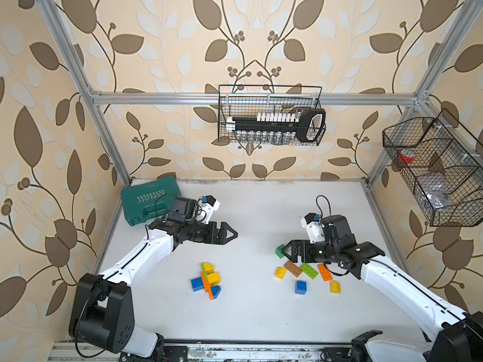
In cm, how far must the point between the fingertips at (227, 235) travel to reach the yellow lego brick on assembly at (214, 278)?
17.7
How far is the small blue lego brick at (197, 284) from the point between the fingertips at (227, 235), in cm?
20.9
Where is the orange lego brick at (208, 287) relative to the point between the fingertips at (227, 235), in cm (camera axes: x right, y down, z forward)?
-6.8, 18.2, 3.6
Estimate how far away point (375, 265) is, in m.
0.551
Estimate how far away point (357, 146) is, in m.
1.119
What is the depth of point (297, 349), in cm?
78.1
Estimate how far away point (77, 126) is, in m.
0.904
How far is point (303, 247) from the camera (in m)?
0.730
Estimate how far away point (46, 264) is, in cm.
75.4
